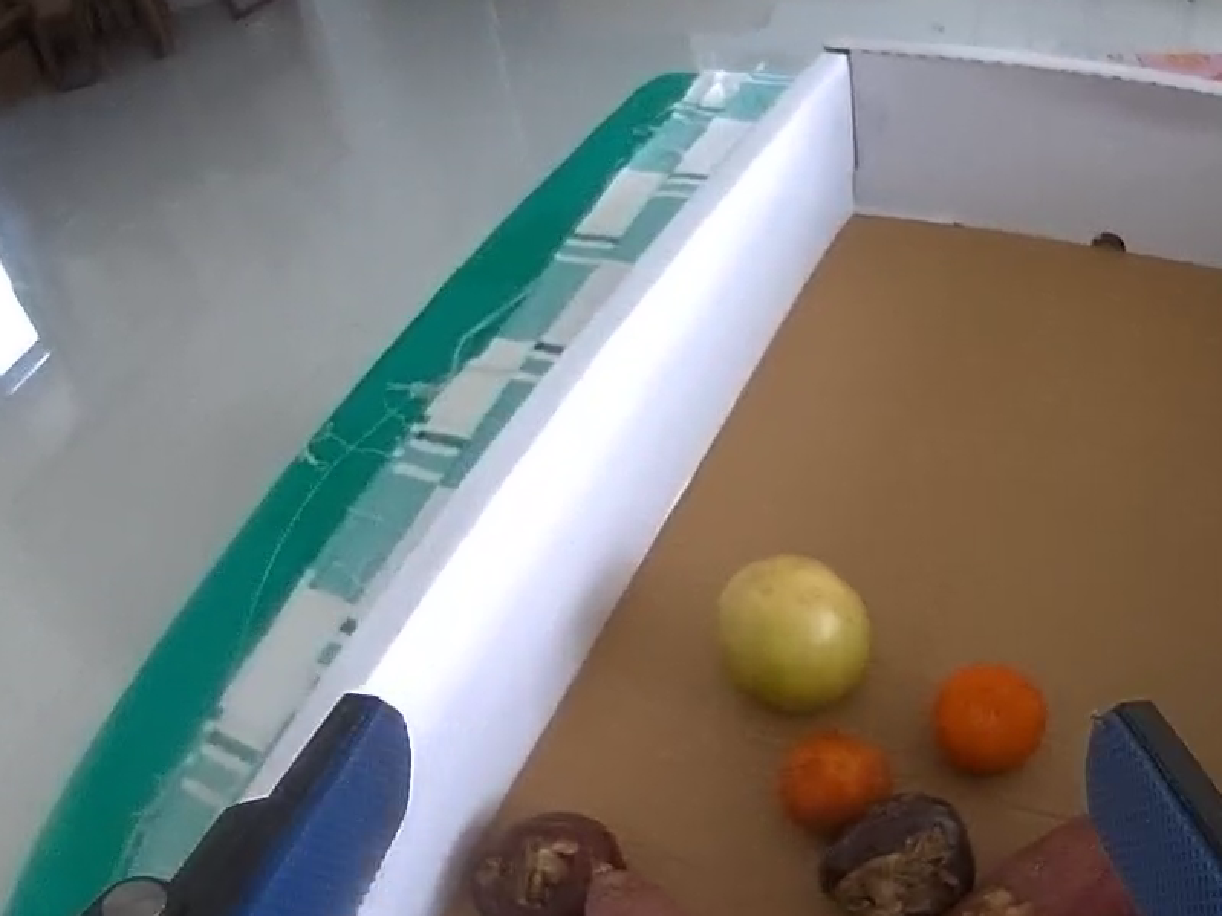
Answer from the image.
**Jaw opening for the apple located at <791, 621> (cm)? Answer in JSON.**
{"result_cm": 4.6}

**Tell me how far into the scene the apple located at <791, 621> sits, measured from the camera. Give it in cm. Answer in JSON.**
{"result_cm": 27.4}

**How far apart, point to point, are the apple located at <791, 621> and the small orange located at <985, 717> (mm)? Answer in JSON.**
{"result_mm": 65}

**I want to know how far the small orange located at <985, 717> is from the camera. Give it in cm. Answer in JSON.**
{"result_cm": 26.4}

